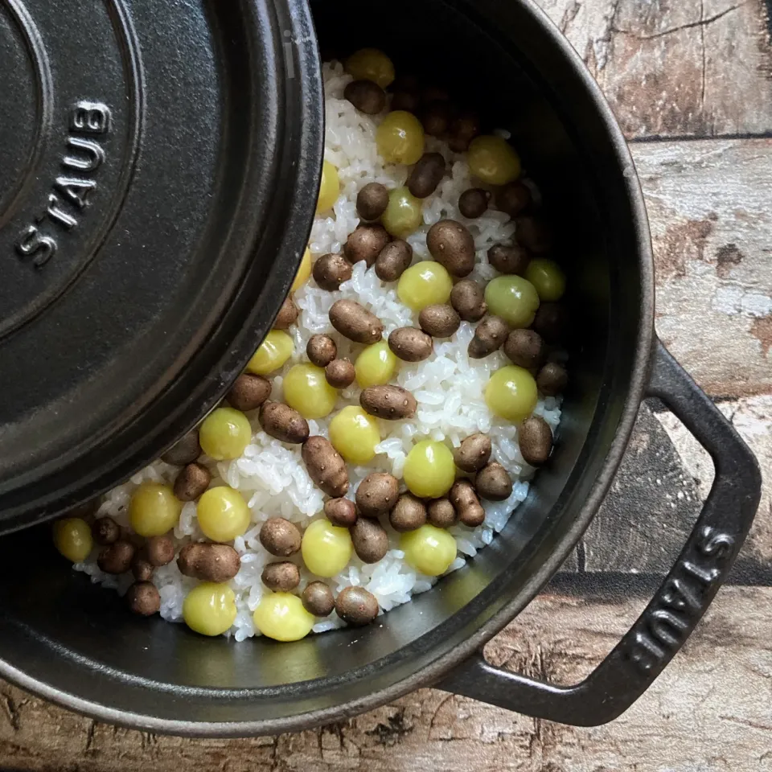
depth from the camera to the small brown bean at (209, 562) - 33.2 cm.
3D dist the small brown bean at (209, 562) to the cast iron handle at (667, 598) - 12.2 cm.
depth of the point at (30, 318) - 27.3 cm.
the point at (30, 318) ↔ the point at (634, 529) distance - 18.0 cm.
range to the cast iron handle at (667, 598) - 29.3 cm.
